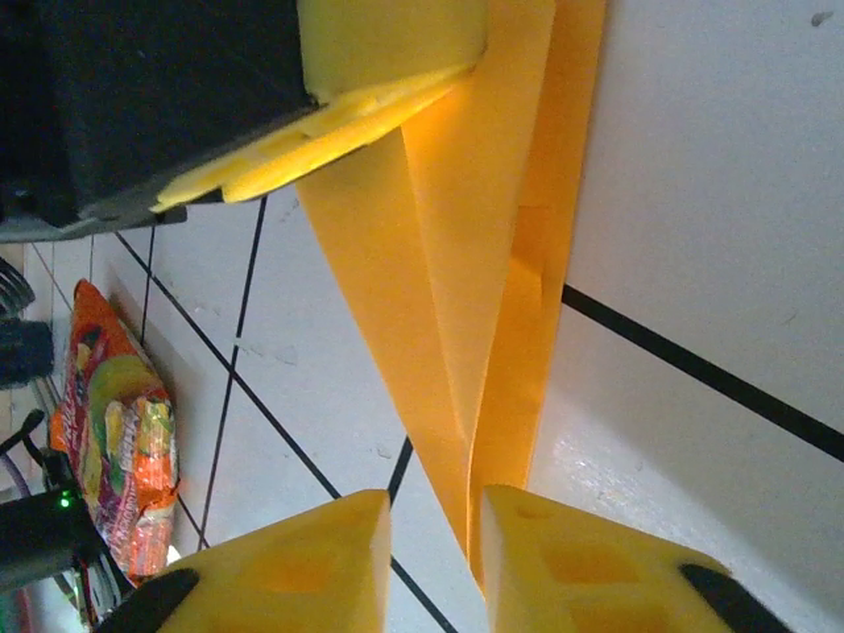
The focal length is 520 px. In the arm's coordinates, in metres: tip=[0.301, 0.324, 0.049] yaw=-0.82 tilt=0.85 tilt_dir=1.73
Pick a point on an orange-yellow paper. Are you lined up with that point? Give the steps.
Orange-yellow paper: at (441, 223)
Where the gripper would land if it went straight down: (541, 466)
Error right in the image ≈ -0.019 m
Error up in the image ≈ 0.056 m
Image right, in the arm's axes = (cos(yaw), sin(yaw)) = (cos(-0.82), sin(-0.82)) = (0.682, -0.731)
Image up, in the arm's axes = (-sin(yaw), cos(yaw)) = (0.731, 0.682)
Move = error right * image right + error up * image up = -0.019 * (0.682, -0.731) + 0.056 * (0.731, 0.682) = (0.028, 0.052) m
New position = tip + move = (0.301, 0.324) + (0.028, 0.052) = (0.329, 0.376) m
Length of the move = sqrt(0.028^2 + 0.052^2) = 0.059 m
Lined up (within 0.02 m)? 0.059 >= 0.02, so no
